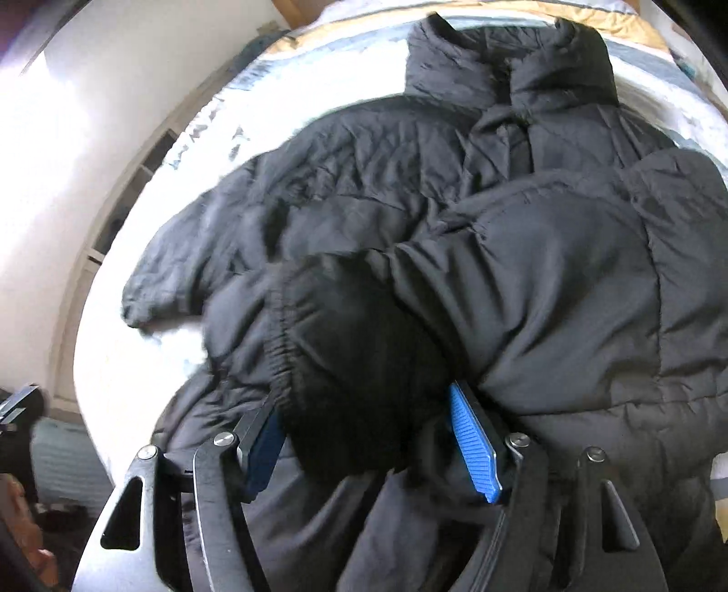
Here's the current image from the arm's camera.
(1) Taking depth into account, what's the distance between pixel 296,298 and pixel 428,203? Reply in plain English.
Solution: Approximately 14.5 cm.
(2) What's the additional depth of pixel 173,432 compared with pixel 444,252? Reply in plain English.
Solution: 6.6 cm more distance.
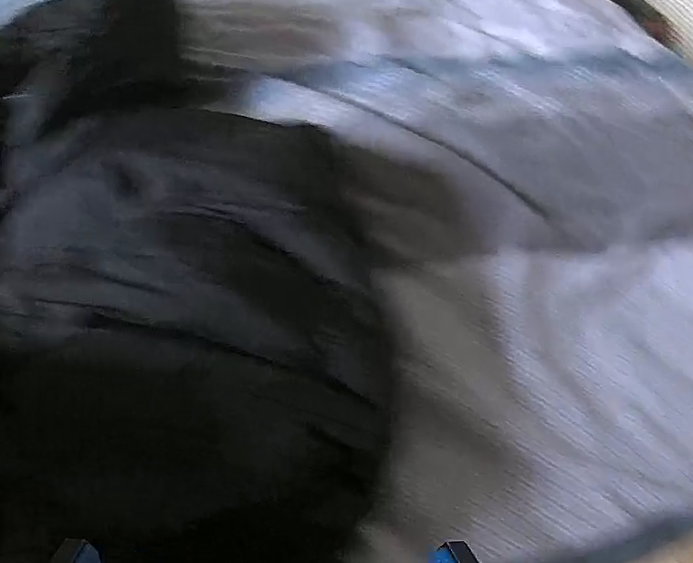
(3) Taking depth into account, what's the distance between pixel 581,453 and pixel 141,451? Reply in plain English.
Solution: Approximately 22.4 cm.
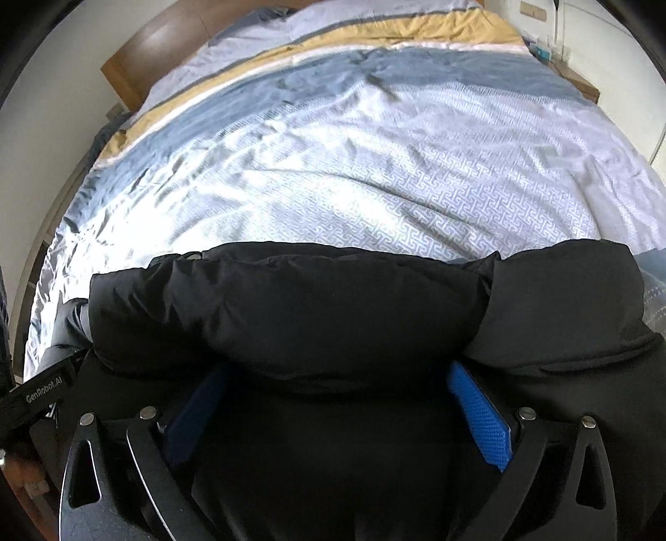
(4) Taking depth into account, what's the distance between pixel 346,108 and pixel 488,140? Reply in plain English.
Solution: Approximately 19.0 cm.
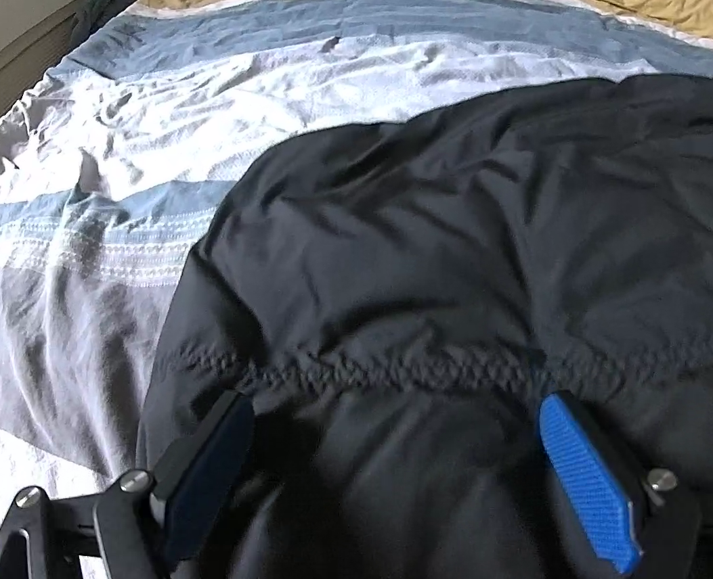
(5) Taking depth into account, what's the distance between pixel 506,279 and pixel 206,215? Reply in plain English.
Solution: Approximately 26.0 cm.
